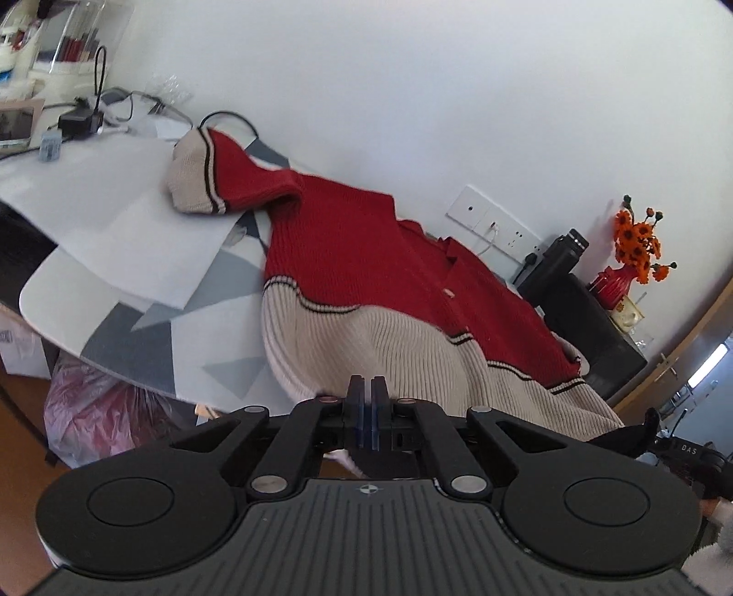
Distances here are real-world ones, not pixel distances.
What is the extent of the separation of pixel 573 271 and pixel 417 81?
27.95 inches

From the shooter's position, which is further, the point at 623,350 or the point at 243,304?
the point at 623,350

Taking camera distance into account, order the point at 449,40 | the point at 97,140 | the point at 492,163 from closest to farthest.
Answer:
the point at 97,140 → the point at 449,40 → the point at 492,163

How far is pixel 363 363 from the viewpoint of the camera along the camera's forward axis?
1.021 ft

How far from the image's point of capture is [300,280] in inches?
14.66

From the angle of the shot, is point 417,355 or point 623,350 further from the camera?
point 623,350

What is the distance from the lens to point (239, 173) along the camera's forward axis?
42.4 centimetres

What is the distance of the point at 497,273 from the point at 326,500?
3.089ft

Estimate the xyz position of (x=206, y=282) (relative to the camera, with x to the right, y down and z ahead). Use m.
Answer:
(-0.158, -0.026, 0.313)

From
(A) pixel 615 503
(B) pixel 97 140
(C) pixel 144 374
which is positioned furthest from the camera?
(B) pixel 97 140

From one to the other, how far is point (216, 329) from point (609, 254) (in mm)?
1133

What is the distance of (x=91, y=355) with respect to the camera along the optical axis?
0.185 meters

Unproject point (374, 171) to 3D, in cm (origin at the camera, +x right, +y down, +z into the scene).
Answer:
(1.5, -29.9, 70.5)

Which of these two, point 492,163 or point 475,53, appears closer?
point 475,53

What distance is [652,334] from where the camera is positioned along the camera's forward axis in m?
1.187

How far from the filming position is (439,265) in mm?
674

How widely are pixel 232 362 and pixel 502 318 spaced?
1.743ft

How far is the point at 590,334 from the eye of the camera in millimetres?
788

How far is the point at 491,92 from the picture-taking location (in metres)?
0.610

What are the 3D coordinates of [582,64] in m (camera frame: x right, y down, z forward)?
(0.530, -0.601, 0.551)

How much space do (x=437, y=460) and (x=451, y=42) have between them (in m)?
0.768

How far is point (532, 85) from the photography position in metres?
0.598

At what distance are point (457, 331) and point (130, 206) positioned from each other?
0.448 meters
